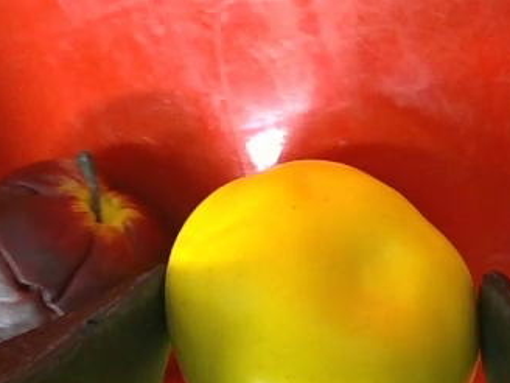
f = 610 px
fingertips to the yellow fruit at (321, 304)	30 mm
